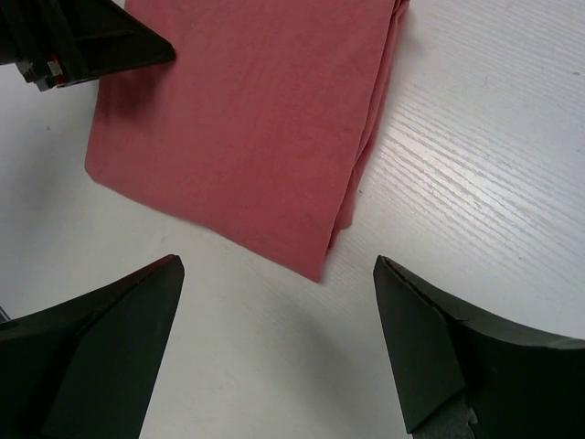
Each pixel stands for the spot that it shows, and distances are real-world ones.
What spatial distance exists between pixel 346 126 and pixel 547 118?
0.132 meters

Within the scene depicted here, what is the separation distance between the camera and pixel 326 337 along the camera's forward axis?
28.2cm

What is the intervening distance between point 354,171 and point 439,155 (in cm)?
6.1

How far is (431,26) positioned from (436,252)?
0.165 metres

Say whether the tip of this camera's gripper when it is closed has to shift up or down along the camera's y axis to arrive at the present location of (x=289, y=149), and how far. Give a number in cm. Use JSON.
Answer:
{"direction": "up", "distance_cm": 7.5}

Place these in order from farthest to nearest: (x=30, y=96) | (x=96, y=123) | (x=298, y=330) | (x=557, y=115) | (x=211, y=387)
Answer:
(x=30, y=96), (x=96, y=123), (x=211, y=387), (x=298, y=330), (x=557, y=115)

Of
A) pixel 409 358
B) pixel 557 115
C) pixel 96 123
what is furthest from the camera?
pixel 96 123

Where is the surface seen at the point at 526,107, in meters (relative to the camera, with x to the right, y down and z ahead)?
(0.157, -0.079, 0.238)

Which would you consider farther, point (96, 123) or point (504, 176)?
point (96, 123)

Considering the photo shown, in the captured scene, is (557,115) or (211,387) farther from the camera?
(211,387)

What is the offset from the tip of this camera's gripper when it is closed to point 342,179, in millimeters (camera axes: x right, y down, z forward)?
(43, -50, 114)

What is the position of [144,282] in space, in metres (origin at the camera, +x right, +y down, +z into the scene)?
(-0.047, 0.018, 0.112)

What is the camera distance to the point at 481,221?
246 millimetres

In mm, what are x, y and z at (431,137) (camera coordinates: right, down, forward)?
(101, -63, 258)

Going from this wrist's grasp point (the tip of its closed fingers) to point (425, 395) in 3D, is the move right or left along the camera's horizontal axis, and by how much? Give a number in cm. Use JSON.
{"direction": "right", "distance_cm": 4.2}

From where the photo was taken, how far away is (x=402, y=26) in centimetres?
26.5

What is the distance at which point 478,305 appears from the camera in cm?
24.5

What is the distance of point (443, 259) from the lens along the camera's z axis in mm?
254

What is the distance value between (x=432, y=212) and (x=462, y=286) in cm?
5.6

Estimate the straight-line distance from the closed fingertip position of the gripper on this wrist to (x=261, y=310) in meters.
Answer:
0.163

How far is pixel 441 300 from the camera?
0.097 metres

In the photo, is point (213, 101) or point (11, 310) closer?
point (213, 101)

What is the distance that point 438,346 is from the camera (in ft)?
0.285

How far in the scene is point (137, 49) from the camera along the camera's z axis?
0.901 feet

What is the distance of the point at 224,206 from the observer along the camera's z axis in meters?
0.298

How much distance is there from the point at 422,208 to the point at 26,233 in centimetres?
42.4

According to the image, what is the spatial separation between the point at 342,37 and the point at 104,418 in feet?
0.878
